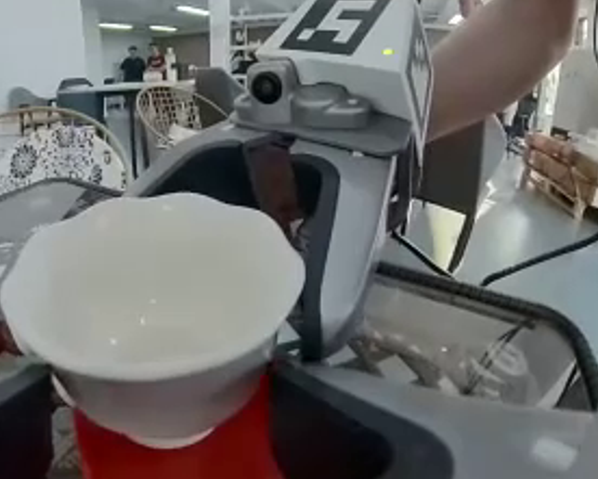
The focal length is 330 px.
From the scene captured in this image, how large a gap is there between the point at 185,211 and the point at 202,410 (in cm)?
7.6

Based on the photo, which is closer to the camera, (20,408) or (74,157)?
(20,408)

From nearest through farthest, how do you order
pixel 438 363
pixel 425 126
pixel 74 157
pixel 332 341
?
pixel 332 341
pixel 425 126
pixel 438 363
pixel 74 157

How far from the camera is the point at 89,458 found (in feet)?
0.346

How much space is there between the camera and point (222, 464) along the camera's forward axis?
0.427 feet

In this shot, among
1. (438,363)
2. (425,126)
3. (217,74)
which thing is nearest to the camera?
(425,126)

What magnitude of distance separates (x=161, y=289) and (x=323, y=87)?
12.8 cm

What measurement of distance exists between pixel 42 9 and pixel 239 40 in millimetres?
2902

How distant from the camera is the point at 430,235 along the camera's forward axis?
1.941 metres

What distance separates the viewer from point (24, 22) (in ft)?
6.521

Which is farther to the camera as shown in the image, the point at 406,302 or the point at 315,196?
the point at 406,302

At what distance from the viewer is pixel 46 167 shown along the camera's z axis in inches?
24.12

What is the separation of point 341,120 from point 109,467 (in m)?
0.189

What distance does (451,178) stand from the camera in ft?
3.877

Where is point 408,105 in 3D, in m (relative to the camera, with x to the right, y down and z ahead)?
(0.053, -0.060, 0.153)

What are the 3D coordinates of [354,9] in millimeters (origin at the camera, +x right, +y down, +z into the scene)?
(39, -120, 162)

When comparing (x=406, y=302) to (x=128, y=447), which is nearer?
(x=128, y=447)

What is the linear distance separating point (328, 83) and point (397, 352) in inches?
6.78

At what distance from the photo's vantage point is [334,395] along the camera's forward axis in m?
0.094

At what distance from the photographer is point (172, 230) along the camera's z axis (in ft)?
0.413

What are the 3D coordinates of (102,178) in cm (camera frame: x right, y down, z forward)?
(-44.4, -14.0, 65.2)

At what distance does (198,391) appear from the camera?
0.322 feet

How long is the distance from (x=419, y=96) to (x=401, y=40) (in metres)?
0.031
